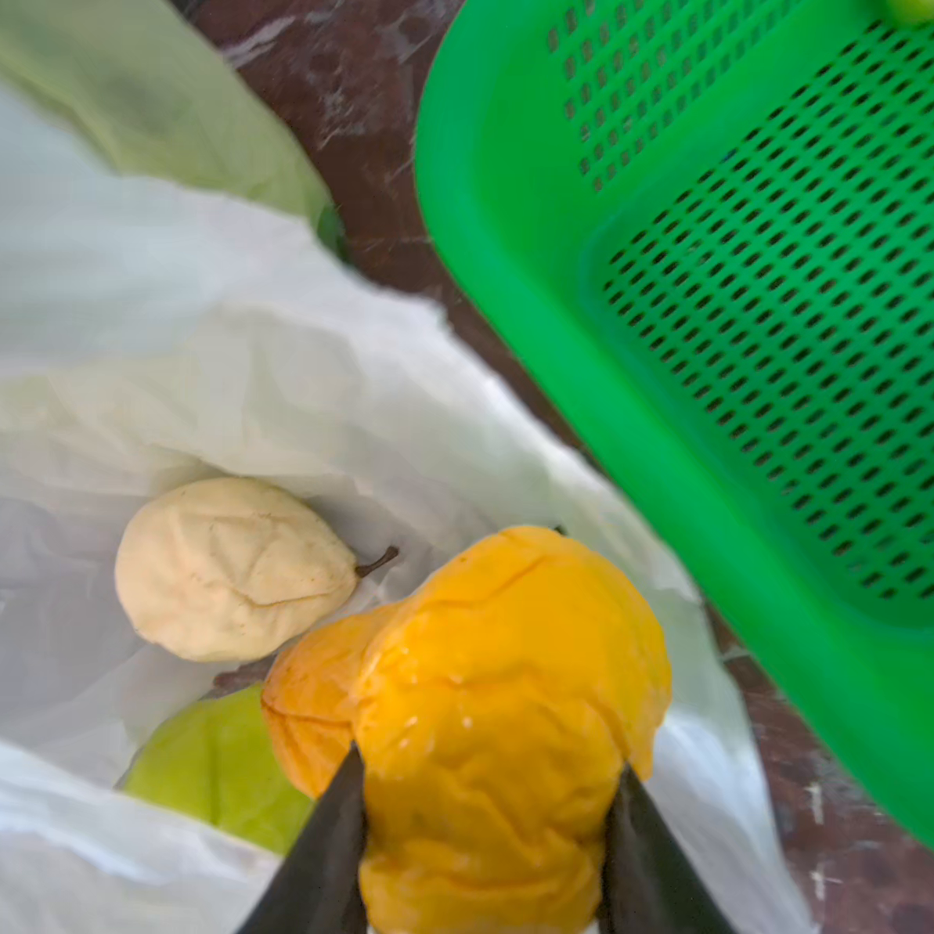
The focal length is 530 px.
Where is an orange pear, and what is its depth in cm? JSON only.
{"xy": [504, 715], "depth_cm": 7.2}
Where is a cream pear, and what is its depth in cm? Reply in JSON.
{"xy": [236, 570], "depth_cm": 20.0}
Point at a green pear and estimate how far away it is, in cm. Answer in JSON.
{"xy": [217, 773], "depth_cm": 18.6}
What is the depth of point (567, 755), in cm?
7.2
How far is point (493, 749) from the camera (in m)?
0.071
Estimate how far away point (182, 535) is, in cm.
19.5
